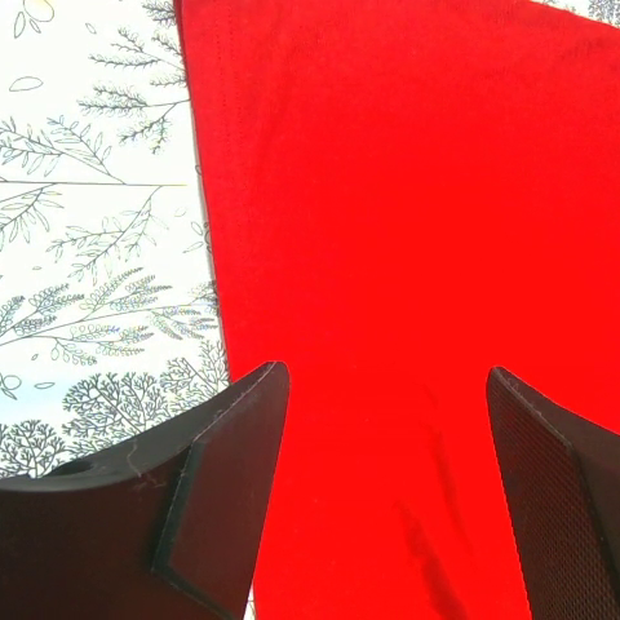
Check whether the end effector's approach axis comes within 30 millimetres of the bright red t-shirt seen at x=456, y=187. No.
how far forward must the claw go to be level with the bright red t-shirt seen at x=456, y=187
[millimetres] 158
